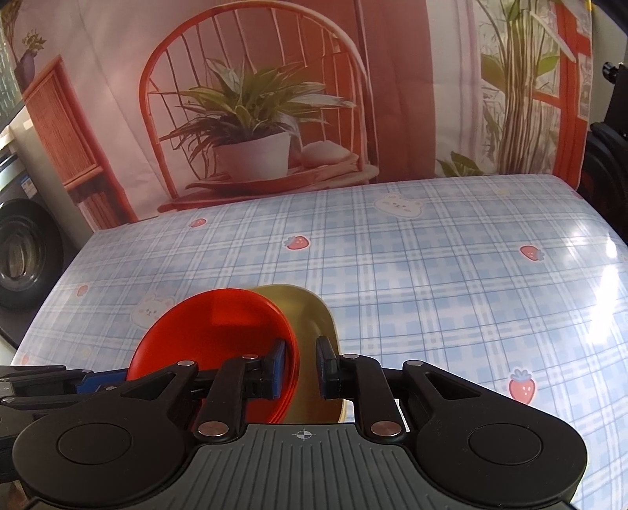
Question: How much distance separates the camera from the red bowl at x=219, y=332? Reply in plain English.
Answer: Roughly 18.0 centimeters from the viewpoint.

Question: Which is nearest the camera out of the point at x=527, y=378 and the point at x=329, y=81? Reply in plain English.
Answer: The point at x=527, y=378 is closer.

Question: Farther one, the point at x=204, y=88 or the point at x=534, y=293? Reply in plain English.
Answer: The more distant is the point at x=204, y=88.

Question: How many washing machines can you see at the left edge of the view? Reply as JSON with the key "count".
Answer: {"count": 1}

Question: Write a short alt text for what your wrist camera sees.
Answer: Robot gripper at dishes on a checked tablecloth

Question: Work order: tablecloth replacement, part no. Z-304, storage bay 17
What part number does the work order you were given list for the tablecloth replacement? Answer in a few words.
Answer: Part no. Z-304

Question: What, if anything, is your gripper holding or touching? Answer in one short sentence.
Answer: It appears to have the rims of a red bowl and an olive-coloured dish between its jaws.

